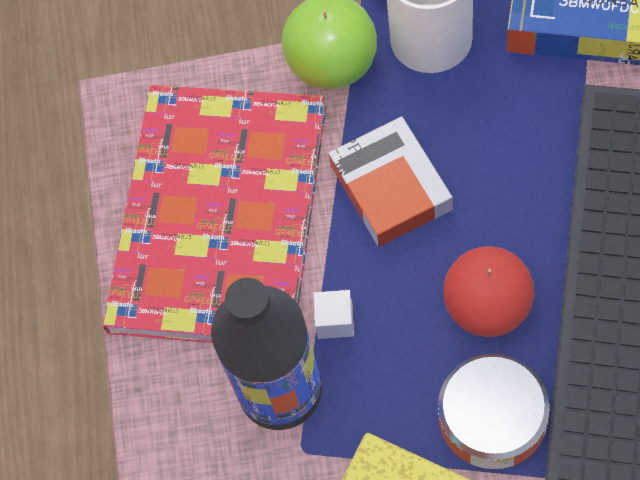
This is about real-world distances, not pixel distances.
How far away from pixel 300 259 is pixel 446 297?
130 mm

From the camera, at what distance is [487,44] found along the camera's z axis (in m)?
1.268

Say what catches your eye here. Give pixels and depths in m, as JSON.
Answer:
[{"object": "box", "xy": [390, 181], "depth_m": 1.192}, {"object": "cube", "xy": [333, 314], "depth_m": 1.144}]

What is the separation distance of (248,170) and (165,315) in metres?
0.146

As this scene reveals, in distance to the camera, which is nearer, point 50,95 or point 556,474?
point 556,474

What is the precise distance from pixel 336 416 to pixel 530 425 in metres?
0.156

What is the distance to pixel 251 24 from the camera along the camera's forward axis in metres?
2.409

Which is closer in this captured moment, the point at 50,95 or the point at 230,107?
the point at 230,107

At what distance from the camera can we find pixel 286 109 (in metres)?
1.239

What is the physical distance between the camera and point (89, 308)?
222.1cm

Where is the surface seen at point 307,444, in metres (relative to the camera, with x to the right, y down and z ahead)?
(-0.010, 0.162, 1.133)

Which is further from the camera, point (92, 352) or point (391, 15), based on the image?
point (92, 352)

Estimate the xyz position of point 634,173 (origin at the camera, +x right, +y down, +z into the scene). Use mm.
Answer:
(261, -55, 1187)

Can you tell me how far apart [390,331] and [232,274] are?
138 mm

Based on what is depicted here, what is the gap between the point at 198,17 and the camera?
2425 millimetres

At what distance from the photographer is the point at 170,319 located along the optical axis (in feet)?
3.831

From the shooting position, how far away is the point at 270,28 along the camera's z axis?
2.403 meters

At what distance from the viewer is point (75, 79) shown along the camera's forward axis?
239.6cm
